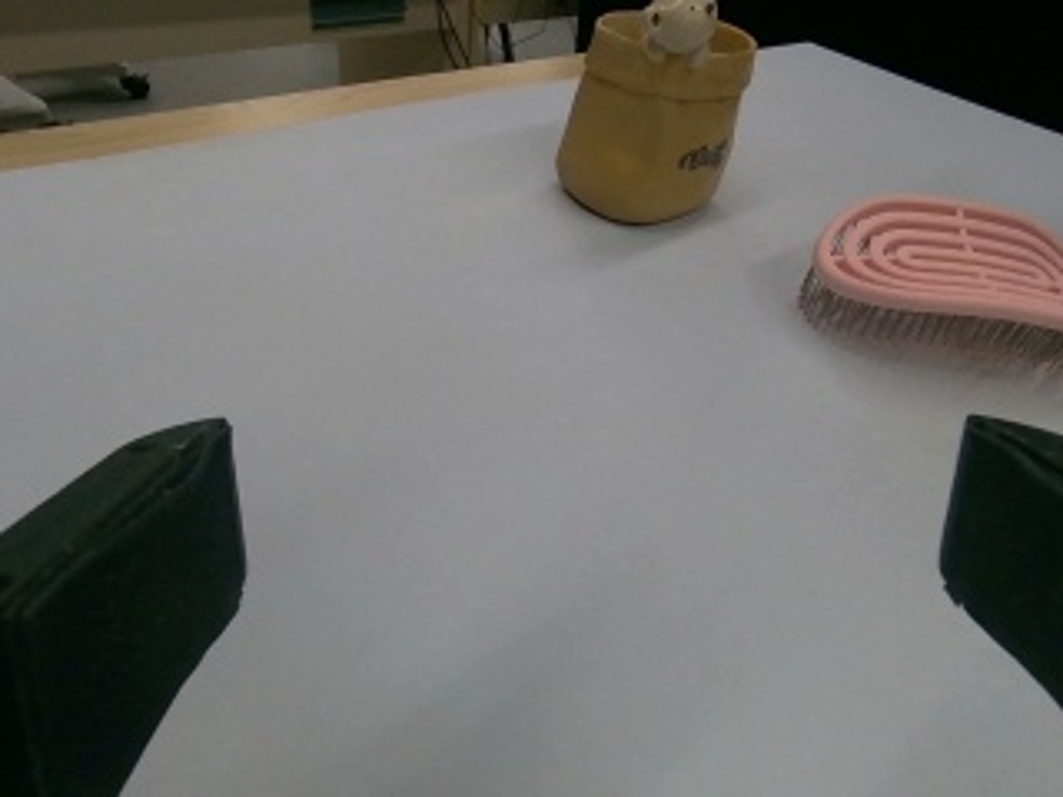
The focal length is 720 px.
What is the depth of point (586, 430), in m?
0.233
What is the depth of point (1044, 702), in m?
0.177
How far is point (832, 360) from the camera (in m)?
0.279
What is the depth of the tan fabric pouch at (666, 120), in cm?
33.1
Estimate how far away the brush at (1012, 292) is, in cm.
30.2
